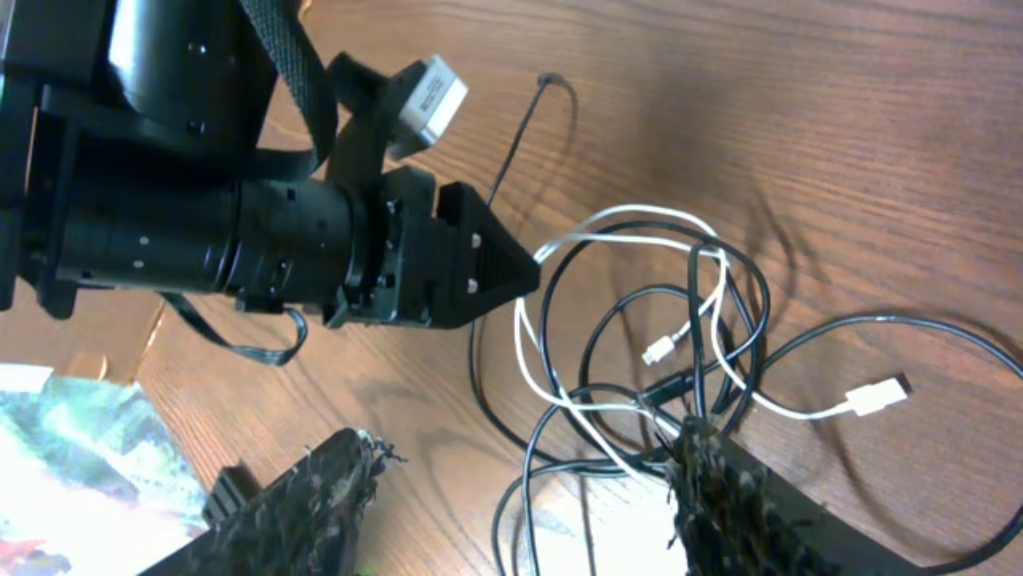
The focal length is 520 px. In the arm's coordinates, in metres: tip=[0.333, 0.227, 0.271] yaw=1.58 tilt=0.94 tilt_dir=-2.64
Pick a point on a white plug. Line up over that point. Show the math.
White plug: at (871, 397)
Where the gripper would land: (757, 482)
Gap right in the picture ≈ 0.067 m
Gap up in the picture ≈ 0.044 m
Picture right, in the arm's axes = (cos(yaw), sin(yaw)) = (cos(1.58), sin(1.58)) = (-0.009, 1.000)
Picture up, in the arm's axes = (-sin(yaw), cos(yaw)) = (-1.000, -0.009)
Move = gap right * picture right + gap up * picture up = 0.067 * (-0.009, 1.000) + 0.044 * (-1.000, -0.009) = (-0.045, 0.067) m
New position = tip + move = (0.333, 0.227) + (-0.045, 0.067) = (0.288, 0.294) m
Distance to move = sqrt((-0.045)^2 + 0.067^2) = 0.081 m
Lined up before the move (within 0.02 m)? 0.081 >= 0.02, so no
